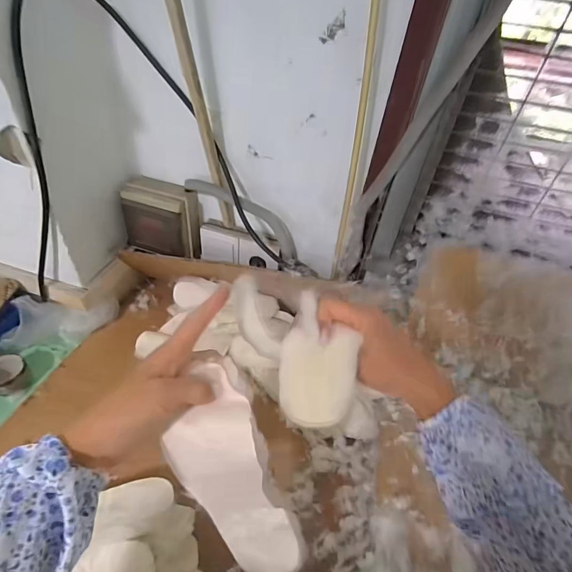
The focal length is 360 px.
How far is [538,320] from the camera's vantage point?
594 mm

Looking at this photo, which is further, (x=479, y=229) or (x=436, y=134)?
(x=479, y=229)

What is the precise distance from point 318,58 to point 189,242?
0.420 m

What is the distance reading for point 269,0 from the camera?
1.671 feet

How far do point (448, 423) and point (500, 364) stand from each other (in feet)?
1.278

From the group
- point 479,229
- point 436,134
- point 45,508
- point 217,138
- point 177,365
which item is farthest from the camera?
point 217,138

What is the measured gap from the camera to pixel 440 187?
1.879 ft

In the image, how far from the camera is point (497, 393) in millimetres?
612

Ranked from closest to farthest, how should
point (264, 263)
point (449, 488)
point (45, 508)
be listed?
point (45, 508), point (449, 488), point (264, 263)

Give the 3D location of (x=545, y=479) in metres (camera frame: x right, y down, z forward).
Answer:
(0.200, 0.149, 0.282)

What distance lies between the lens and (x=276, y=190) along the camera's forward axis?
2.294 feet

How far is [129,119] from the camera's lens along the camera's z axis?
26.06 inches

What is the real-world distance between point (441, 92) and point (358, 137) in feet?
0.395

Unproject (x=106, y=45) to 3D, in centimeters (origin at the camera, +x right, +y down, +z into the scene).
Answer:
(-28.5, -38.3, 57.9)

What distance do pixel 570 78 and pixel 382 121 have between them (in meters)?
0.227

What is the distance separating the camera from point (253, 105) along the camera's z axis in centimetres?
60.0

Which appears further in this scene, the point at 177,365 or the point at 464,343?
the point at 464,343

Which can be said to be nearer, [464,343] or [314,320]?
[314,320]

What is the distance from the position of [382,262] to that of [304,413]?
0.436 metres

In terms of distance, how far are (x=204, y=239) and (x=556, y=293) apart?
63.4 cm

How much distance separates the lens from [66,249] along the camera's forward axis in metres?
0.635

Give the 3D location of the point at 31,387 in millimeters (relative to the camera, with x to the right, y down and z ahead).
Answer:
(-458, 183, 651)

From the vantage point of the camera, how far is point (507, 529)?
0.919 ft
